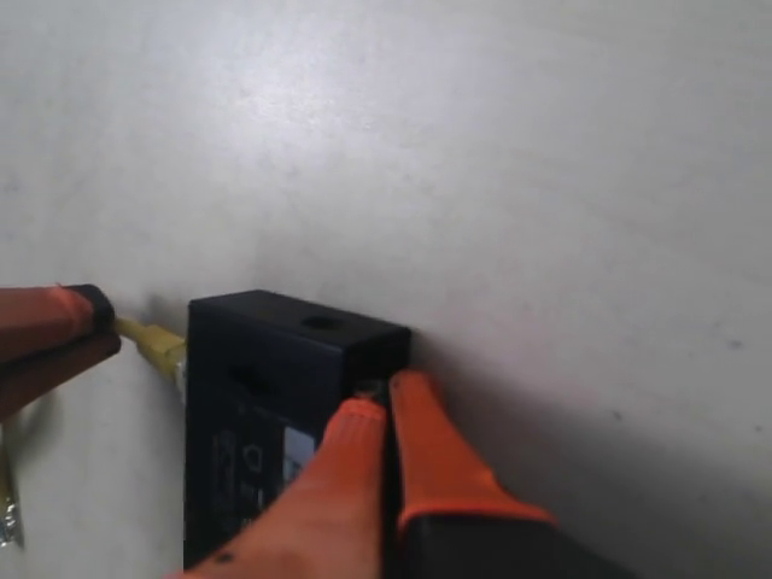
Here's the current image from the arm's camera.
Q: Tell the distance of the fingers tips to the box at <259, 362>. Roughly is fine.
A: 3 centimetres
